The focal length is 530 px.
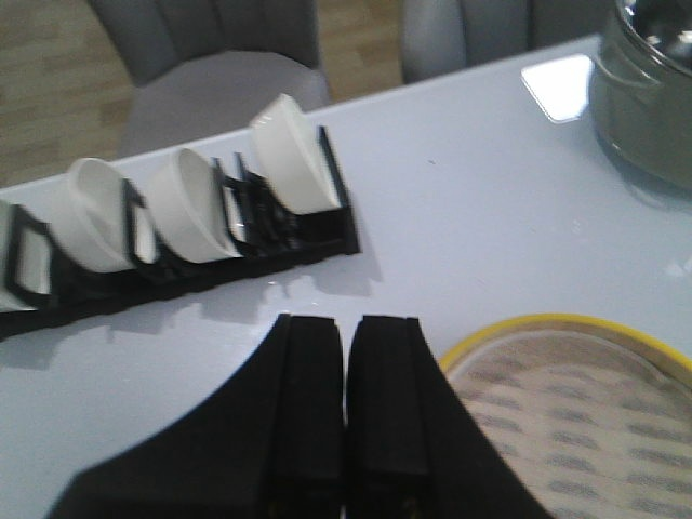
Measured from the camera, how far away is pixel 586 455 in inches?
15.59

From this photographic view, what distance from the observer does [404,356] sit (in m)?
0.100

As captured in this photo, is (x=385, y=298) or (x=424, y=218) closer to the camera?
(x=385, y=298)

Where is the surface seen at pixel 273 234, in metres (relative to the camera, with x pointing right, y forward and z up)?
(-0.079, 0.565, 0.002)

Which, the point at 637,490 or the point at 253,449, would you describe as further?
the point at 637,490

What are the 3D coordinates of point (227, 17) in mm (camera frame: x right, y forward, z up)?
(-273, 1222, 499)

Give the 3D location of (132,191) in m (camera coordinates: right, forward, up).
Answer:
(-0.229, 0.570, 0.047)

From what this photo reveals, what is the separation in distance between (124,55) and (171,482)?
4.297 feet

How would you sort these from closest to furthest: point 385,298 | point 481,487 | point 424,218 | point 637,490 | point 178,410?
point 481,487, point 637,490, point 178,410, point 385,298, point 424,218

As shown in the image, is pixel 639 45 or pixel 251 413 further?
pixel 639 45

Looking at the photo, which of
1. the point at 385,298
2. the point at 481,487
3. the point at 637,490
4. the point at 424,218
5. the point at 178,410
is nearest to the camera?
the point at 481,487

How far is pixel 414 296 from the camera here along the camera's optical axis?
0.536 meters

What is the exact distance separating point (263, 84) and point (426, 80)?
1.770 feet

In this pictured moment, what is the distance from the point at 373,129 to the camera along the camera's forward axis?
67.4cm

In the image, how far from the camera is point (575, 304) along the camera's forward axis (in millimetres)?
515

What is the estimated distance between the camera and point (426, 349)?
0.339 feet

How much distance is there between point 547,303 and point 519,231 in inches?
3.42

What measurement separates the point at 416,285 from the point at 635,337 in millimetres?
215

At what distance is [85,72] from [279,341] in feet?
7.854

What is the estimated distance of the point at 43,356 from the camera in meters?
0.537

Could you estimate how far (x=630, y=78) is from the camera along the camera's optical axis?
505mm

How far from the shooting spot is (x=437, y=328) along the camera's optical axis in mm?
514

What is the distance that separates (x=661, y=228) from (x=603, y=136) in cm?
11.9
